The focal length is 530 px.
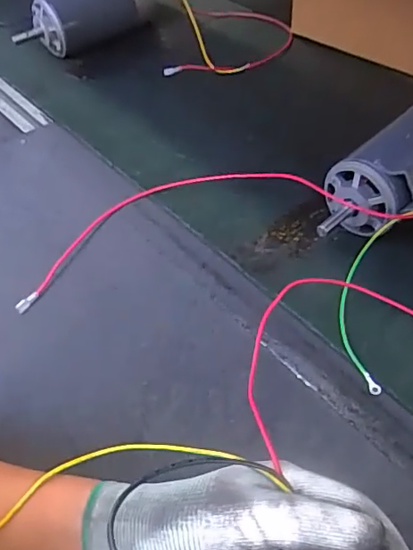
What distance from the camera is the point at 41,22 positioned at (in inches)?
33.85

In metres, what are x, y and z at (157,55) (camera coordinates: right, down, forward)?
(-0.077, -0.347, 0.892)

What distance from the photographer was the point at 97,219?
1.928 ft

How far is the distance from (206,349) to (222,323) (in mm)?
32

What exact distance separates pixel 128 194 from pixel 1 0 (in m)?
0.668

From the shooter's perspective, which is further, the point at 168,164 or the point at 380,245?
the point at 168,164

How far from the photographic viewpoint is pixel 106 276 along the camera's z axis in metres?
0.538

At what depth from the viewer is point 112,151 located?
0.718 m

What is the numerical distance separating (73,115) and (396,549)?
70.4cm

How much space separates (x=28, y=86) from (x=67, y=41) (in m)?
0.118

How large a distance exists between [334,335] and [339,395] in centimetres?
5.8

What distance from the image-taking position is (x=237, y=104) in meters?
0.803

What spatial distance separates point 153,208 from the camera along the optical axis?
60.3 centimetres

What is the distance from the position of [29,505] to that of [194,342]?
8.20 inches

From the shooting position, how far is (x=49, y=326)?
0.500 m

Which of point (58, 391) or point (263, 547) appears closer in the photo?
point (263, 547)

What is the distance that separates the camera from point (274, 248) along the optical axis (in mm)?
547

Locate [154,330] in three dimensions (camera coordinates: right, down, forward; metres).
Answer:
(-0.047, 0.052, 0.486)

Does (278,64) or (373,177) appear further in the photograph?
(278,64)

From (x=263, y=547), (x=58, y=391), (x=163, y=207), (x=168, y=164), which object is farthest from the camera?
(x=168, y=164)

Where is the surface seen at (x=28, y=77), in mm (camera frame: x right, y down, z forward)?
(-266, -295, 847)

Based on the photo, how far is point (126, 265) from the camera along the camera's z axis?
0.545m

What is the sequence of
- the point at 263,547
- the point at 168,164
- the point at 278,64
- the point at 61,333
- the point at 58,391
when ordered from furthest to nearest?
the point at 278,64
the point at 168,164
the point at 61,333
the point at 58,391
the point at 263,547
